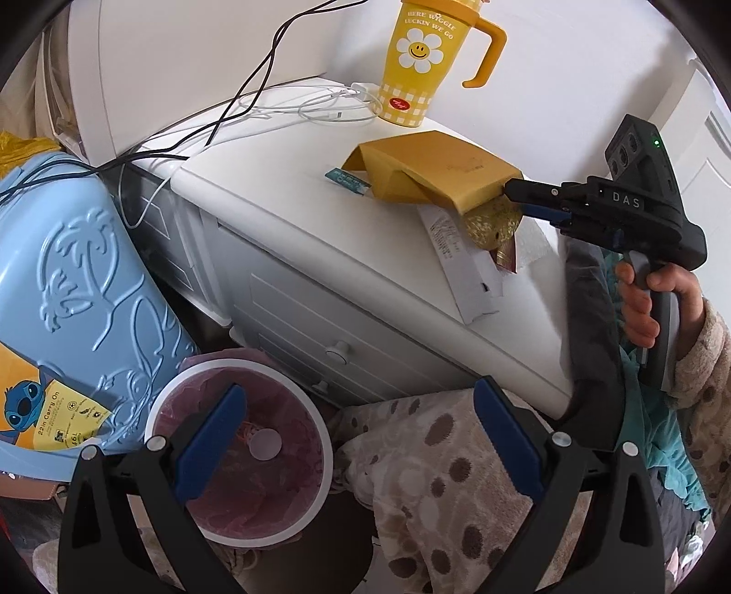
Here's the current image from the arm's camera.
Between point (481, 176) and point (195, 159), which is nearer the lens?
Answer:
point (481, 176)
Between point (296, 489) and point (166, 422), which is nearer the lens?
Answer:
point (166, 422)
Between point (368, 67) and point (507, 229), which is nearer the lens?
Answer:
point (507, 229)
From the camera's point of view, is point (304, 470) more than 800 millimetres away?
Answer:
Nope
dist point (304, 470) to point (166, 422)? (Unit: mm) Just the number.
Answer:
223
